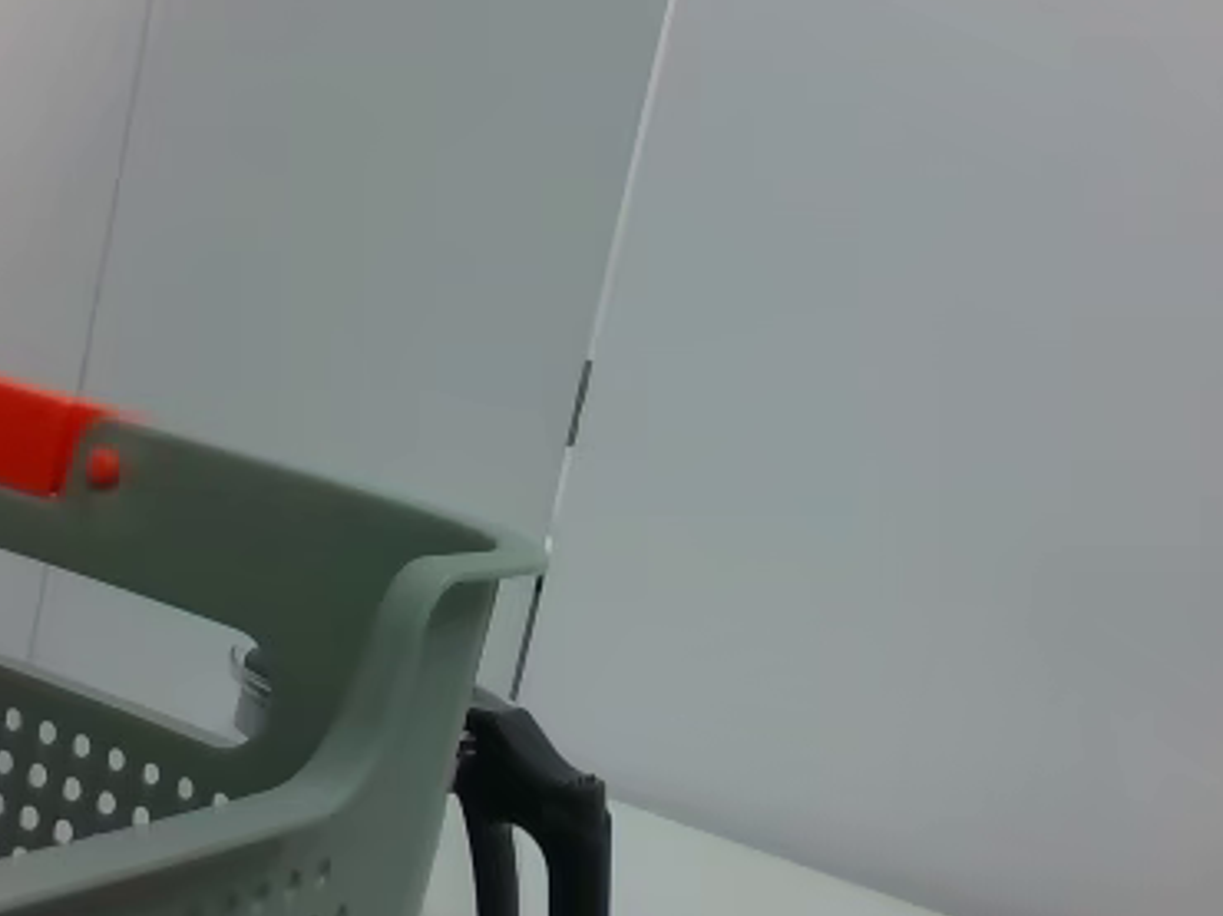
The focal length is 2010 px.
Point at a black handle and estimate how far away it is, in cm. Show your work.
Pixel: (520, 782)
Edges: (477, 902), (609, 902)
Size in the image = 609 - 477 = 132 px
True size ≈ 3.9 cm
Distance from the camera = focal length × true size / size in the image = 2010 × 3.9 / 132 = 59.4 cm
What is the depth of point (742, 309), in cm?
94.6
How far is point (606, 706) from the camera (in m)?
0.996
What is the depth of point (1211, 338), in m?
0.842
